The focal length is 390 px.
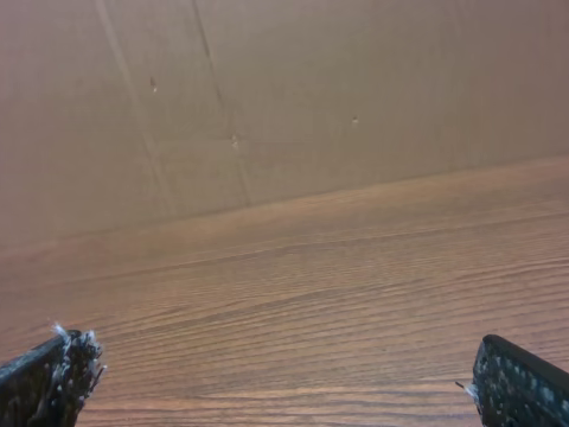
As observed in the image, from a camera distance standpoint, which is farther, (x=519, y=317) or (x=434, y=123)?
(x=434, y=123)

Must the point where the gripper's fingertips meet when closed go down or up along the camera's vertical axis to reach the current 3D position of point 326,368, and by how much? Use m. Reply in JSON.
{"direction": "down", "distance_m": 0.094}

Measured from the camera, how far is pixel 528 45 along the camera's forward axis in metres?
0.509

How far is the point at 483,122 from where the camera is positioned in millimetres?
560

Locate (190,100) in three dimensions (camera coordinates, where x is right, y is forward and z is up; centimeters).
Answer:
(-14.5, 59.5, 17.5)

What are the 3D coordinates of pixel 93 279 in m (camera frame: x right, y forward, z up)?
(-0.275, 0.555, -0.095)

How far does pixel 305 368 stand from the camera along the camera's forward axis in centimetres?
32.4

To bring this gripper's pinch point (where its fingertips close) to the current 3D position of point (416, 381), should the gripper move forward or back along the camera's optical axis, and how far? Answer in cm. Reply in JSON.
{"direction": "forward", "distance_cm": 19.3}

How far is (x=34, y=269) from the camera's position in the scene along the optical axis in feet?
2.078

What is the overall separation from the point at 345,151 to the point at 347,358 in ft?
1.180

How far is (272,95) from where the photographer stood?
578 mm

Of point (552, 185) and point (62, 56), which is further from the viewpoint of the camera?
point (62, 56)

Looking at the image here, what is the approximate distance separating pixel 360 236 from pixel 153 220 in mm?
395

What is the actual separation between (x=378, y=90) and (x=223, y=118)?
0.239 m

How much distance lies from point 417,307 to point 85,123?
1.893 feet

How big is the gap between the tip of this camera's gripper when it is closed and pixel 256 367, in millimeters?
263

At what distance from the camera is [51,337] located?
44.9 cm

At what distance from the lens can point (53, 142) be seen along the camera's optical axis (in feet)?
2.142

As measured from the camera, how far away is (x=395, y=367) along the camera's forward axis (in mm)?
303

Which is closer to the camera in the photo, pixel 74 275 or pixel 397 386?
pixel 397 386

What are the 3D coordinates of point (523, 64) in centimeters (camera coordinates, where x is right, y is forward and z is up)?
(33.0, 52.0, 20.5)

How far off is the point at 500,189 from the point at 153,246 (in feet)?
1.683

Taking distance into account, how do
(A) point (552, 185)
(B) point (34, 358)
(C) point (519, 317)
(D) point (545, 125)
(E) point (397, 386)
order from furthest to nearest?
(D) point (545, 125) > (A) point (552, 185) > (C) point (519, 317) > (E) point (397, 386) > (B) point (34, 358)

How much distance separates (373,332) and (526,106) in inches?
16.74

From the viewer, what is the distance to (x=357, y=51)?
0.538m

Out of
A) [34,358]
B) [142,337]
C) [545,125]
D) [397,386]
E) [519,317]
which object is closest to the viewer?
[34,358]

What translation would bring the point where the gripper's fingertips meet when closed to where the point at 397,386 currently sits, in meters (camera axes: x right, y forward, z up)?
(0.084, 0.192, -0.095)
